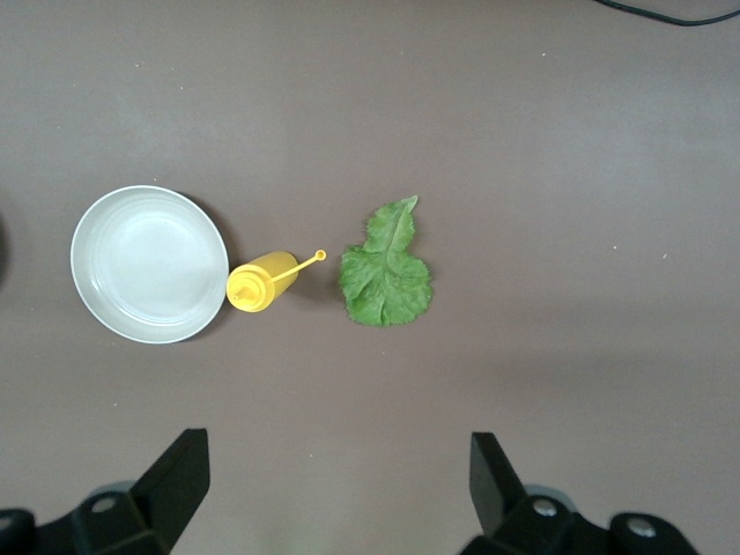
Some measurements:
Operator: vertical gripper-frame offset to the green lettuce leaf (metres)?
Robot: up 0.01
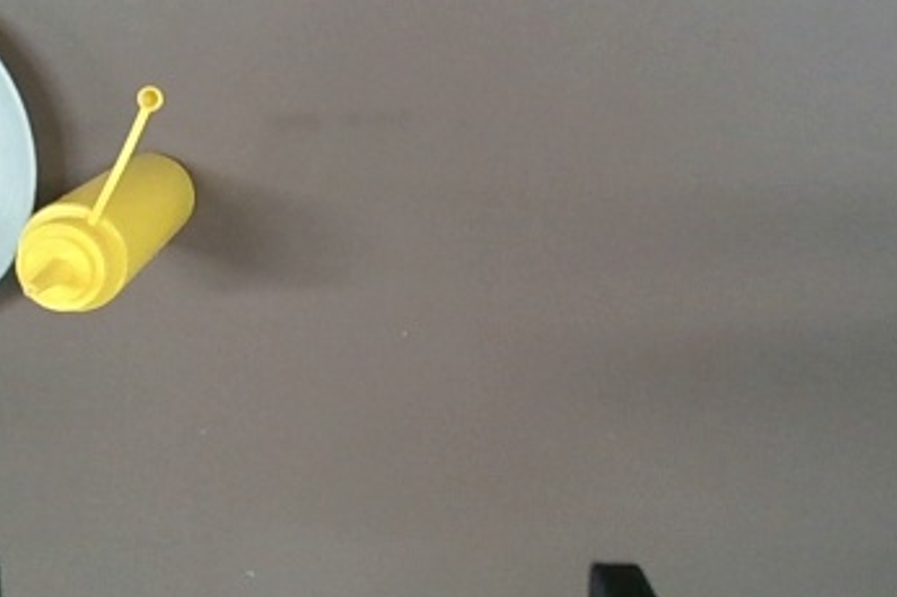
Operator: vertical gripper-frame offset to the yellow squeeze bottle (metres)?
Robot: up 0.02
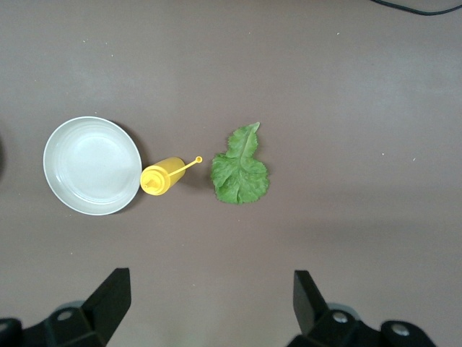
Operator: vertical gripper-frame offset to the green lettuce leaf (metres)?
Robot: up 0.01
